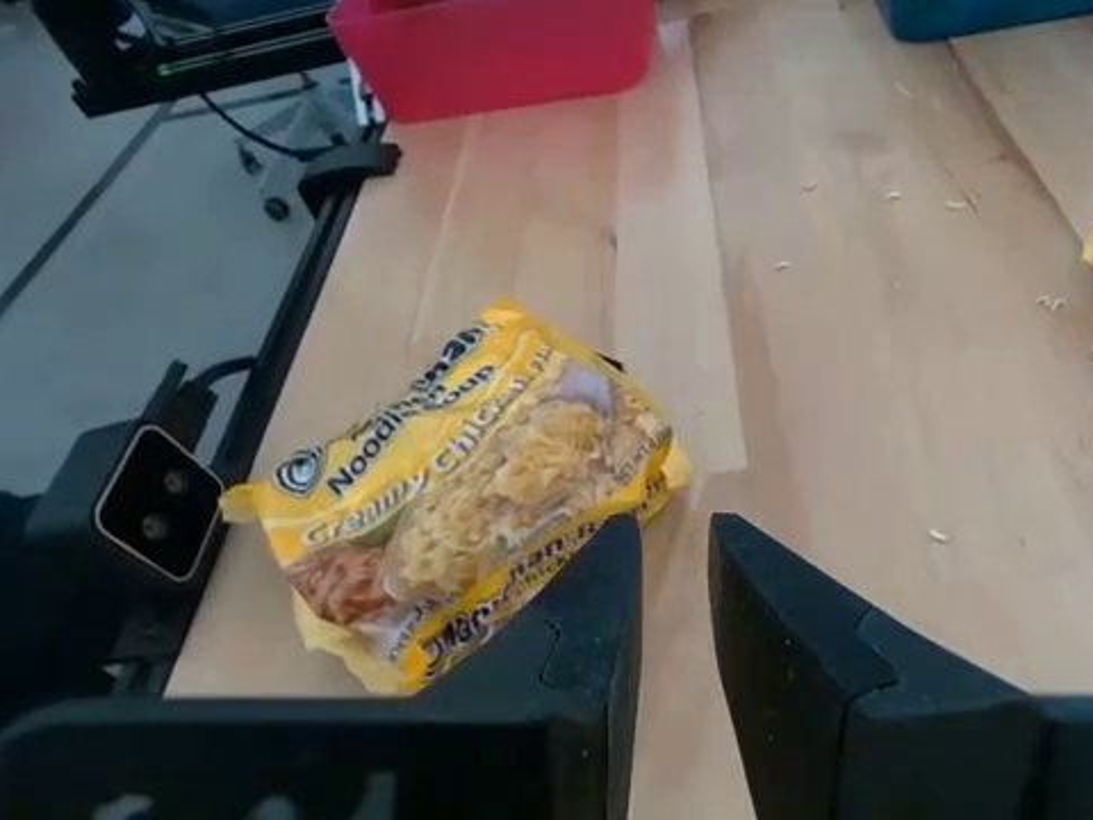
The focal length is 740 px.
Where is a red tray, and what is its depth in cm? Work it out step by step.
Location: (495, 46)
Edges: (351, 61), (650, 61)
Size in the image = 650 - 351 = 299 px
Physical size ~ 17.7 cm
Distance from the camera = focal length * physical size / size in the image = 740 * 17.7 / 299 = 43.8 cm
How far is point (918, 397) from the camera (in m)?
0.254
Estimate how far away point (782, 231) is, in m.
0.326
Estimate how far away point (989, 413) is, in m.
0.245
